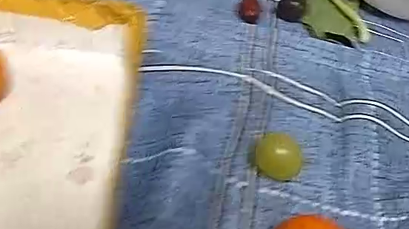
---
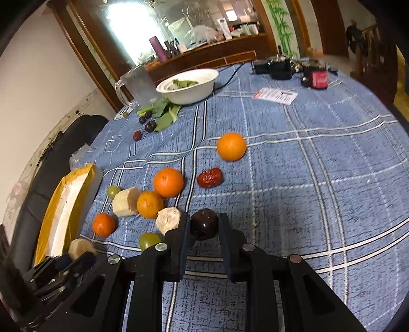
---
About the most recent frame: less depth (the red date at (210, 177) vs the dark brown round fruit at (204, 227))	dark brown round fruit
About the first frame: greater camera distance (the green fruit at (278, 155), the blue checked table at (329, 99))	blue checked table
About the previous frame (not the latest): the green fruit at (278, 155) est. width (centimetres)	2.7
